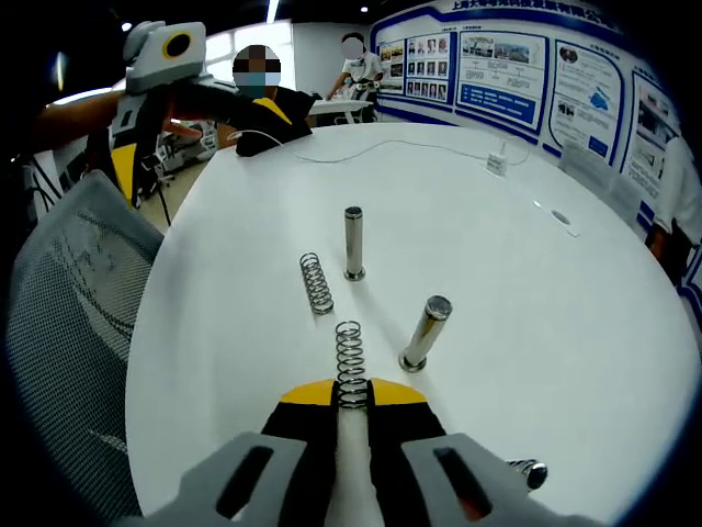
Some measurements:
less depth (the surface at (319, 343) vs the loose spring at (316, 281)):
surface at (319, 343)
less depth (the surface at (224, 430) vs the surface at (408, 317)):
surface at (224, 430)
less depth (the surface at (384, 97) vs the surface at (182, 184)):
surface at (182, 184)
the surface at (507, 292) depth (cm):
16.8
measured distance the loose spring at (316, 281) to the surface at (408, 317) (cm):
7.3
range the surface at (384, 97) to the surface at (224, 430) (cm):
468.6
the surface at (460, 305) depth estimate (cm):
16.1
